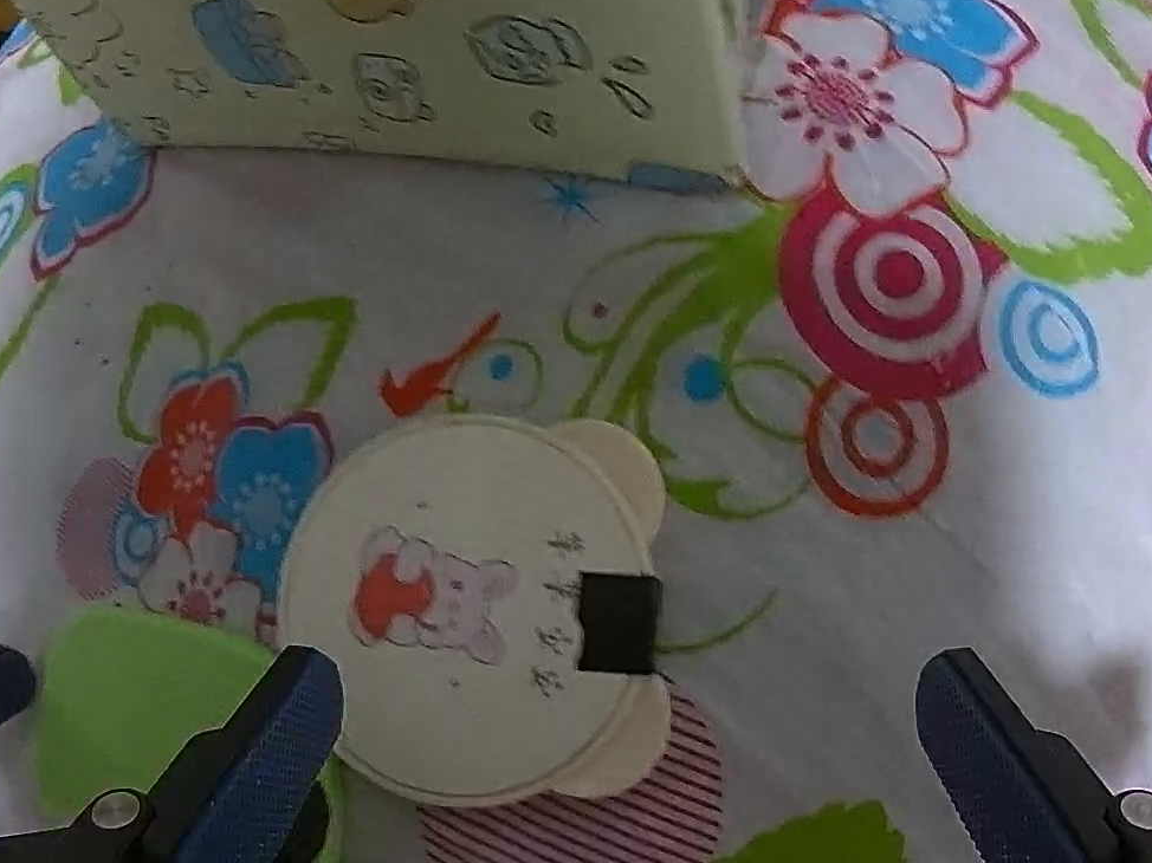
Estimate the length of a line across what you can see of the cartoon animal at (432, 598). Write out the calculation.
Actual size ≈ 1.8 cm
Edge pixels: (425, 647), (440, 550)
Apparent size = √((440 − 425)² + (647 − 550)²) = 98 px
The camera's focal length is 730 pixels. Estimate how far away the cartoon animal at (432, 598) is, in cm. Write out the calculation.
Depth = focal length × actual size / apparent size = 730 × 1.8 / 98 = 13.4 cm
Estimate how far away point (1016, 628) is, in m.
0.12
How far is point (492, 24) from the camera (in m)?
0.11
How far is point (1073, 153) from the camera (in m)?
0.15
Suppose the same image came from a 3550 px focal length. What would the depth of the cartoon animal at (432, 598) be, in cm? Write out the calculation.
Depth = focal length × actual size / apparent size = 3550 × 1.8 / 98 = 65.2 cm
